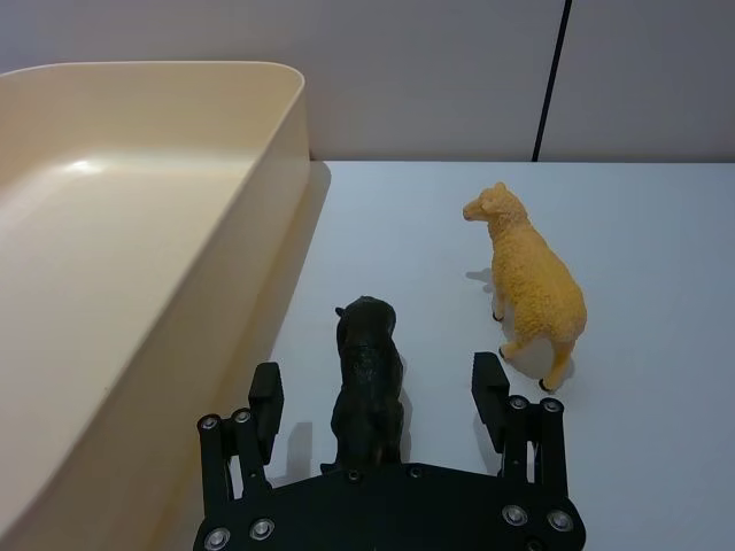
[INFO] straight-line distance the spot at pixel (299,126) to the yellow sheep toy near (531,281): 7in
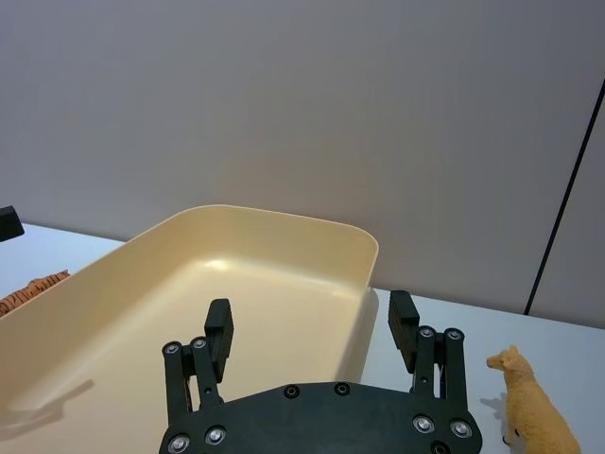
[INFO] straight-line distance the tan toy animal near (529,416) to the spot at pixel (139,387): 12in
